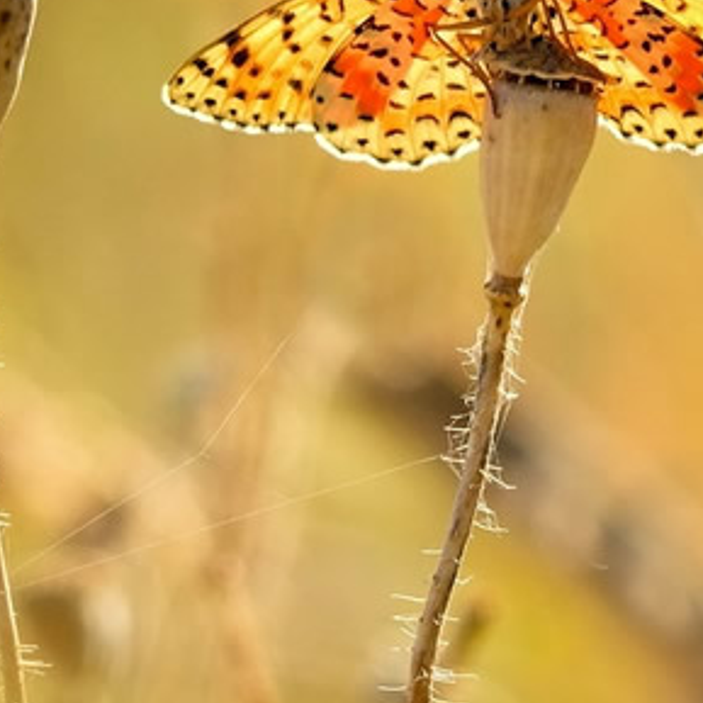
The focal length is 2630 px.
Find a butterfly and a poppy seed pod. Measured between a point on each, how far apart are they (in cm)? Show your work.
Butterfly: pixel (490, 35), depth ≈ 16.1 cm
Poppy seed pod: pixel (533, 149), depth ≈ 15.0 cm
Difference in the image plane ≈ 0.8 cm
Depth difference = 16.1 - 15.0 = 1.1 cm
Straight-line distance = √(difference in the image plane² + depth difference²) = √(0.8² + 1.1²) = 1.4 cm
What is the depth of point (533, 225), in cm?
14.9
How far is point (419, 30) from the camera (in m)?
0.17
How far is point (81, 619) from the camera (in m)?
0.20
